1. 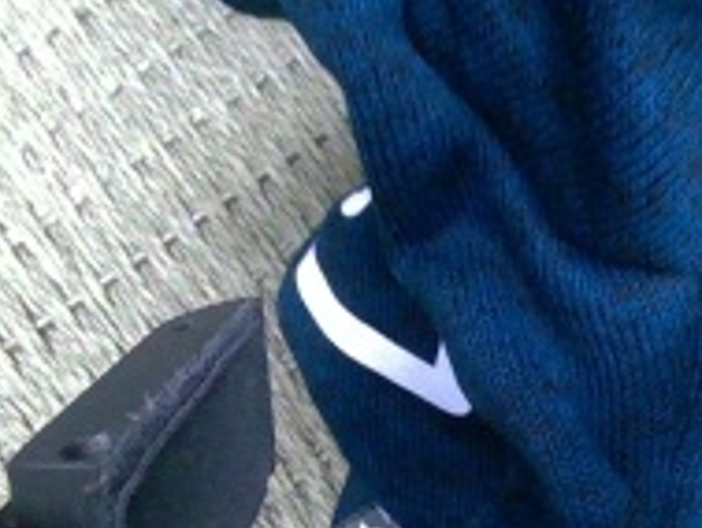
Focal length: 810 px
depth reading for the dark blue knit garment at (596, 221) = 11.2 centimetres.
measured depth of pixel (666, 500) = 11.7 centimetres.
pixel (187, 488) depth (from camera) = 7.9 centimetres.
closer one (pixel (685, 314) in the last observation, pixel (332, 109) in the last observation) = Pixel (685, 314) in the last observation.
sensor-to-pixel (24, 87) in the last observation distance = 26.2 centimetres.
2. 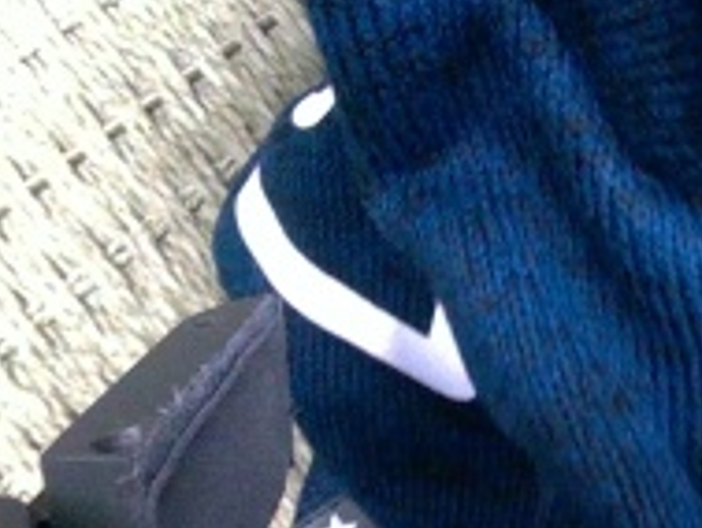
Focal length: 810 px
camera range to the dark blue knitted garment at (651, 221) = 7.2 centimetres.
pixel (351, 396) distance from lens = 11.8 centimetres.
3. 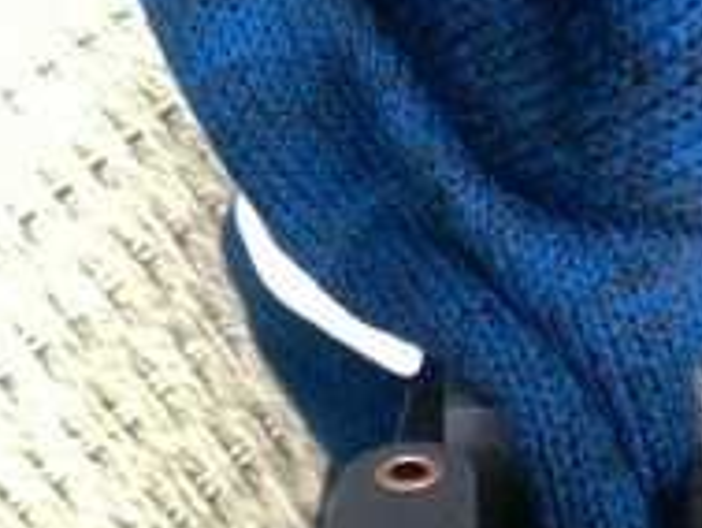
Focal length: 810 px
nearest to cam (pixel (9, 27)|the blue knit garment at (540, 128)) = The blue knit garment at (540, 128).
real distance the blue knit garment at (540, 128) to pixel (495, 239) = 1.1 centimetres.
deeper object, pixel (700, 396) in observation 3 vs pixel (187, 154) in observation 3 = Pixel (187, 154) in observation 3.
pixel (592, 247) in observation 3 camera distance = 7.3 centimetres.
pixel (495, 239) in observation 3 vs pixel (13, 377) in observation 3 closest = Pixel (495, 239) in observation 3.
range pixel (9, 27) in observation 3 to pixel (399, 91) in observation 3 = 16.0 centimetres.
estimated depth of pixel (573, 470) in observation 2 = 7.7 centimetres.
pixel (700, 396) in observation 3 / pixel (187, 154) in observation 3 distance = 15.2 centimetres.
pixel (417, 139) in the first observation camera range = 12.2 centimetres.
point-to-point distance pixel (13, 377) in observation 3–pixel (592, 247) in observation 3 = 16.8 centimetres.
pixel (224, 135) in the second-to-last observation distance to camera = 19.0 centimetres.
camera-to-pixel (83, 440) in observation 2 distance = 7.0 centimetres.
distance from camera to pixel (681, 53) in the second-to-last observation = 6.7 centimetres.
